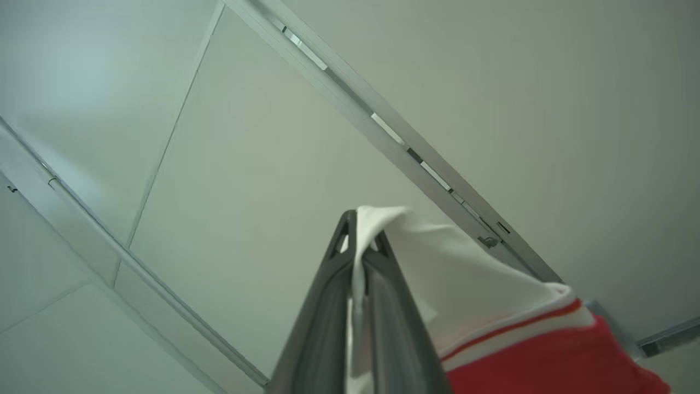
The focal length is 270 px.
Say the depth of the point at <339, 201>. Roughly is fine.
Approximately 0.60 metres
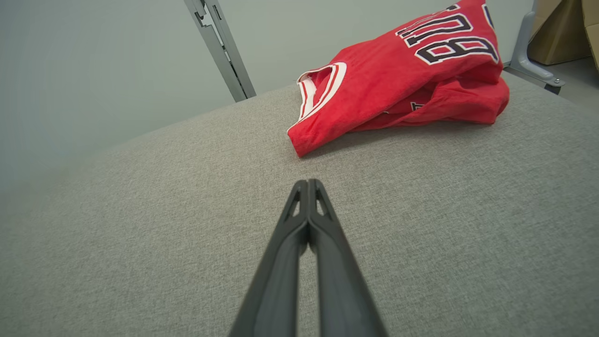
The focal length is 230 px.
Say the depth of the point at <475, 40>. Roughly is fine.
Approximately 0.20 metres
